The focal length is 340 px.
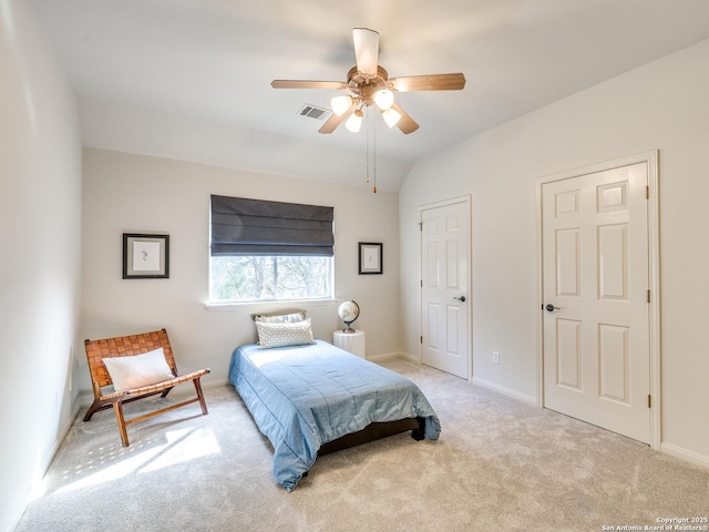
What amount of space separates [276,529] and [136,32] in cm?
285

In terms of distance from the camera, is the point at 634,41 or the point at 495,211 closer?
the point at 634,41

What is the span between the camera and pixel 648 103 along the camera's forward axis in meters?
2.41

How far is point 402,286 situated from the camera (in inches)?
190

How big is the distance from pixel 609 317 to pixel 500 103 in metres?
1.95

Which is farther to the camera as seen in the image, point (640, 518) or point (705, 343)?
point (705, 343)

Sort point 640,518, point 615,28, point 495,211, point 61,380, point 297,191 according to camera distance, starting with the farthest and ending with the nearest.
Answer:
1. point 297,191
2. point 495,211
3. point 61,380
4. point 615,28
5. point 640,518

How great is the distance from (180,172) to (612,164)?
3852mm

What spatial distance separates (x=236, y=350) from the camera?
11.9 feet

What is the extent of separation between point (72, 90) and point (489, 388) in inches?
180

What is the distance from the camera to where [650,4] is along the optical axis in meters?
1.85

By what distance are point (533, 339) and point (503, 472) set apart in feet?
4.62

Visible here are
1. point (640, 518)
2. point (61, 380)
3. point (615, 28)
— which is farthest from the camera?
point (61, 380)

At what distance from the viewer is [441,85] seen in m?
1.97

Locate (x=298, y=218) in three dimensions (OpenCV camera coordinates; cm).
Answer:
(-67, -57, 413)

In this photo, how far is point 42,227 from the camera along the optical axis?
6.76 feet

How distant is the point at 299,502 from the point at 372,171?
3596 millimetres

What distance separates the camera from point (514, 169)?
10.8ft

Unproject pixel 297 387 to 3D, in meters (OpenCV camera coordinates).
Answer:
(-0.41, 0.86, 2.44)

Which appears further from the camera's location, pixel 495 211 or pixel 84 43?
pixel 495 211

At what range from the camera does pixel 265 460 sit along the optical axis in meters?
2.26

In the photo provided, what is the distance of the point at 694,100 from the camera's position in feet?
7.25

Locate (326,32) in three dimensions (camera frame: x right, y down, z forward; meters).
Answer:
(-0.17, -1.39, 2.04)
